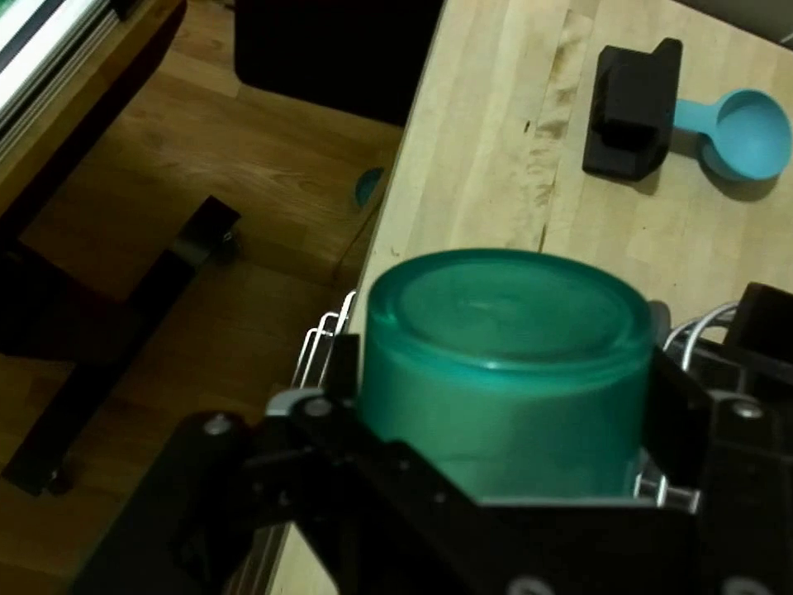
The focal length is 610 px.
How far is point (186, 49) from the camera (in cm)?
135.7
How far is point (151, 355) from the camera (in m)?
1.255
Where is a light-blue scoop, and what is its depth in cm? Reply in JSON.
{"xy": [751, 136], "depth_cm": 47.4}
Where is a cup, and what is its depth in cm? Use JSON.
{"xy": [502, 430], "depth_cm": 13.2}
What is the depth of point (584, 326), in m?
0.143
